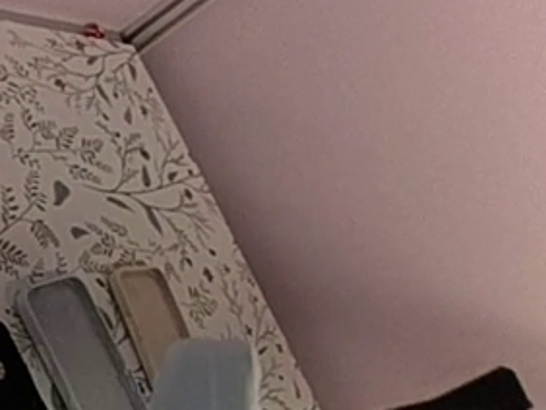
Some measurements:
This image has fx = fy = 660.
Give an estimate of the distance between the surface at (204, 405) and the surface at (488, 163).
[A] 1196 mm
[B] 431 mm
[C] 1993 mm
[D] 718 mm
[D] 718 mm
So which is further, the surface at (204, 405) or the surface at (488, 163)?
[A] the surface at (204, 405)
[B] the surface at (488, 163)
[B] the surface at (488, 163)
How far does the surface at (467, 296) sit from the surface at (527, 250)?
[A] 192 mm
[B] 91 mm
[B] 91 mm
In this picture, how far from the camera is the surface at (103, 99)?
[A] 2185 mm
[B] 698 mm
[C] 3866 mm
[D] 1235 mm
[B] 698 mm
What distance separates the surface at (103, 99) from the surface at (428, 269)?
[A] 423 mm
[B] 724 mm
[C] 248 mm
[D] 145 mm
[A] 423 mm
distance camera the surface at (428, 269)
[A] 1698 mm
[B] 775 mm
[B] 775 mm
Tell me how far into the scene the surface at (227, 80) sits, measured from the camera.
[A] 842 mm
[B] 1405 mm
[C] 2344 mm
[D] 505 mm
[A] 842 mm
